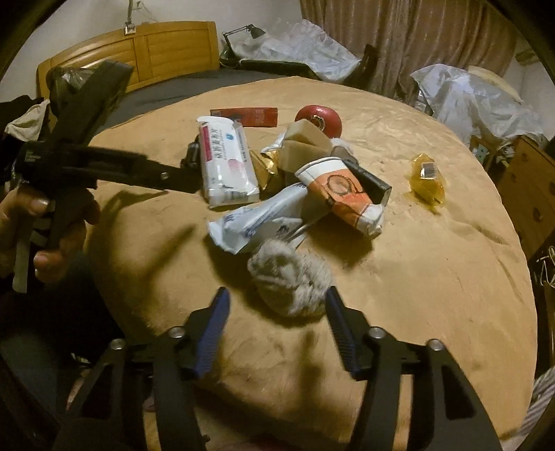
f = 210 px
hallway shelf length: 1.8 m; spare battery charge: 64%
Input: Estimate how far from the lens the point at pixel (399, 278) is. Measure in cm.
Output: approximately 17.7 cm
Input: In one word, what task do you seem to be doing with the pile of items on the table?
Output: Sorting
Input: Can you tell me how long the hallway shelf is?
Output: 1.8 m
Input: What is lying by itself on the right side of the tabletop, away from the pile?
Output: It is a small, crumpled yellow object that looks like a wrapper.
Input: Of the two, the yellow wrapper at pixel (427, 184) and the point at pixel (342, 194), which is closest to the camera?
Output: the point at pixel (342, 194)
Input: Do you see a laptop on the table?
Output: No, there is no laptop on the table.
Input: Would you say the grey furry ball at pixel (290, 281) sits under 6 cm away from the camera? Return a boolean.
Output: false
Input: What is the distance between the camera and the spot at pixel (318, 228) (cm)?
Output: approximately 20.8 cm
